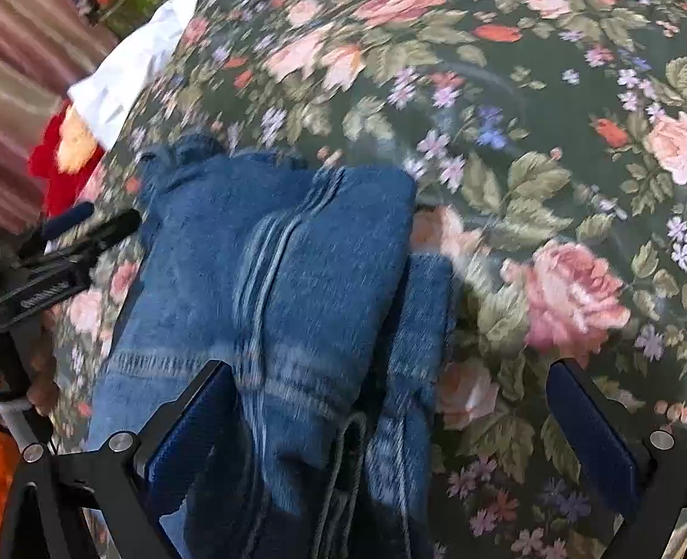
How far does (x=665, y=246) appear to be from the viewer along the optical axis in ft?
0.437

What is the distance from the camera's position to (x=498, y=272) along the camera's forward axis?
0.152m

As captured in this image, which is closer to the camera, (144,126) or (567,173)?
(567,173)

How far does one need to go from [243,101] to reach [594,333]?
0.910ft

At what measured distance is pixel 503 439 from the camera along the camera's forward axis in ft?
0.480

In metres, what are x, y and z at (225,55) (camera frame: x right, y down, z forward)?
(-0.160, -0.279, 0.392)

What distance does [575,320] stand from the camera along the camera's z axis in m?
0.130

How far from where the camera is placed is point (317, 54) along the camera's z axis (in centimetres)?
20.9

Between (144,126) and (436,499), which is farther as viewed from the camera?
(144,126)

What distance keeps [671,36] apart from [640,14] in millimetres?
30

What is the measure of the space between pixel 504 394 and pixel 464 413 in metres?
0.021

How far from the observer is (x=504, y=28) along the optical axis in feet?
0.564

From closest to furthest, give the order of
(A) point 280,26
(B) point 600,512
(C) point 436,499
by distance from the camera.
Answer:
1. (B) point 600,512
2. (C) point 436,499
3. (A) point 280,26

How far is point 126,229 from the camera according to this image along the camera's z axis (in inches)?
8.62

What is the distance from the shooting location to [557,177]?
14.0cm

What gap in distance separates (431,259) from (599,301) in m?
0.074

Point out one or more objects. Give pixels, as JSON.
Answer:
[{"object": "jeans", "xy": [279, 299]}]

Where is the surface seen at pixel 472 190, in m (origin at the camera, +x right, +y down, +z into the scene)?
(0.060, -0.041, 0.160)
